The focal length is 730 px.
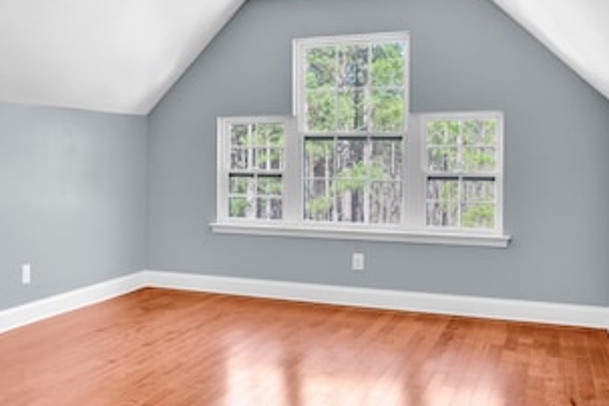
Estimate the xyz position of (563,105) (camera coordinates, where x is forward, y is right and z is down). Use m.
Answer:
(5.96, 1.95, -0.76)

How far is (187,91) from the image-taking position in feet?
22.6

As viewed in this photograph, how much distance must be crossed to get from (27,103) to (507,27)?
384cm

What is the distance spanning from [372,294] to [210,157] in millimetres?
1942

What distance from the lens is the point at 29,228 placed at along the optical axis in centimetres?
547

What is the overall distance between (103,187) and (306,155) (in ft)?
6.09

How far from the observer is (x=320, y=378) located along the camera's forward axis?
442 centimetres

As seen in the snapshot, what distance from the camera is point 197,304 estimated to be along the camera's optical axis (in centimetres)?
635

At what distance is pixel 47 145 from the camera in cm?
566

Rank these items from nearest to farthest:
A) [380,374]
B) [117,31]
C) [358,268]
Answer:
[380,374]
[117,31]
[358,268]

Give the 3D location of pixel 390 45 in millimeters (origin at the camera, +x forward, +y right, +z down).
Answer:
(6353, 714, -1352)

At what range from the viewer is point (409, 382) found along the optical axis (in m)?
4.41

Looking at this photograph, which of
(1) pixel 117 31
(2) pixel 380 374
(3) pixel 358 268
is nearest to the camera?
(2) pixel 380 374

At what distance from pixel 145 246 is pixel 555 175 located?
3.69 m

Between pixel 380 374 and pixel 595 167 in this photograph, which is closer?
pixel 380 374

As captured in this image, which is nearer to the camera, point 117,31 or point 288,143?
point 117,31

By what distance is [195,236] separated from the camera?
6.95 m

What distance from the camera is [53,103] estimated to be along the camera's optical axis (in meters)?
5.67

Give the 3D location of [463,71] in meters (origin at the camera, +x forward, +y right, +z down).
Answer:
(6.15, 1.26, -1.08)

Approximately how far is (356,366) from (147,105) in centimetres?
345

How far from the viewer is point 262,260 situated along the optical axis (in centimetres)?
675

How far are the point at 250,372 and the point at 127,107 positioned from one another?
3151 millimetres

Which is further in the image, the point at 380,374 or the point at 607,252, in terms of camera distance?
the point at 607,252
